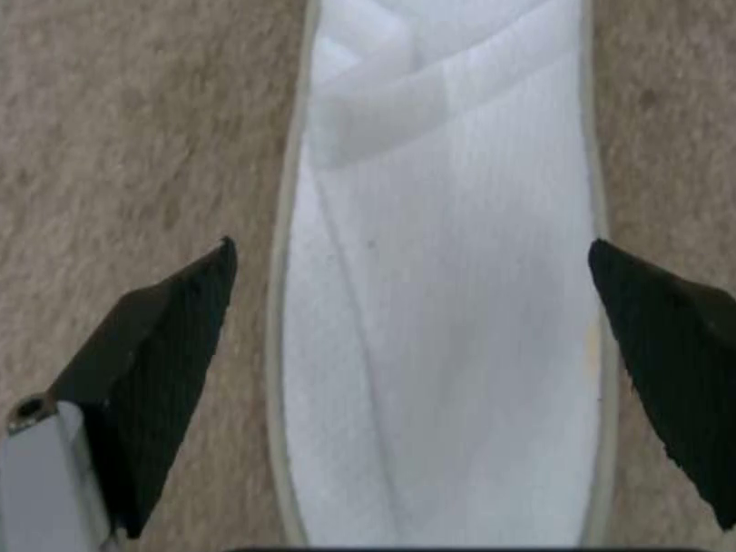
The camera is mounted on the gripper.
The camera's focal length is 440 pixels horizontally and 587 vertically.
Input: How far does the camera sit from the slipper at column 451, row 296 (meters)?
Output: 0.142
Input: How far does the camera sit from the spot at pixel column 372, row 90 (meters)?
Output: 0.146
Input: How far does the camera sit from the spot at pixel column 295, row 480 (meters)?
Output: 0.149
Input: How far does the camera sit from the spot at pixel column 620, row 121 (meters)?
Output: 0.137
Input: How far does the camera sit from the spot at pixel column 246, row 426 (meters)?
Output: 0.153
